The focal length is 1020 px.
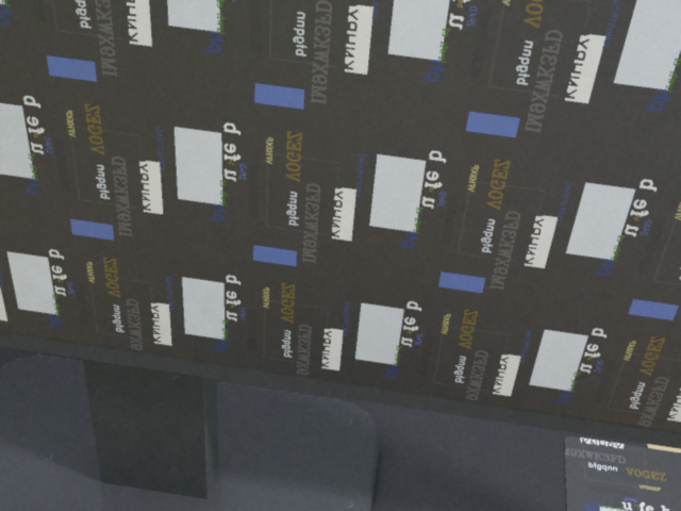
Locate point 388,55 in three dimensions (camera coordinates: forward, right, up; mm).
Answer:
(327, 15, 64)

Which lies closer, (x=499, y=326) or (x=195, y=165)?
(x=195, y=165)

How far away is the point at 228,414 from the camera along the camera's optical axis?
56.0cm

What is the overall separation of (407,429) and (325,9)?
0.311 meters

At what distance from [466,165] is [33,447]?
305 mm

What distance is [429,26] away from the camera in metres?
0.318

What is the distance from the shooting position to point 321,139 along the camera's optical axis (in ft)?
1.154

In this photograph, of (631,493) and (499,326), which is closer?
(499,326)

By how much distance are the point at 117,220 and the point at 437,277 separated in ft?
0.404

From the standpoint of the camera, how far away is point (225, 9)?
0.324m

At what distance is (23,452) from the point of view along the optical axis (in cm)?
53.3

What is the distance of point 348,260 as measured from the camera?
386mm

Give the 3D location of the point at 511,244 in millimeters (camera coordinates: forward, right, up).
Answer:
(370, 62, 4)

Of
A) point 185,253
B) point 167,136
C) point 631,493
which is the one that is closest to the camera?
point 167,136

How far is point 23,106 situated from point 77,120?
0.75 inches

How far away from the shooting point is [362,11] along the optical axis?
318 mm

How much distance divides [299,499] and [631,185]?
259 millimetres

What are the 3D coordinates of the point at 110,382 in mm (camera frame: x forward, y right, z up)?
(469, -105, -58)

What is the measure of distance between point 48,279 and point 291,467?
18.3 centimetres

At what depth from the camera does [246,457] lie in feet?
1.771

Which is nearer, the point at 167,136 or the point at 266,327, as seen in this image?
the point at 167,136

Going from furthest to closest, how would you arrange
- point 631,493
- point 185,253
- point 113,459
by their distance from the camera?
1. point 631,493
2. point 113,459
3. point 185,253

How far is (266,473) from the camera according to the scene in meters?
0.533
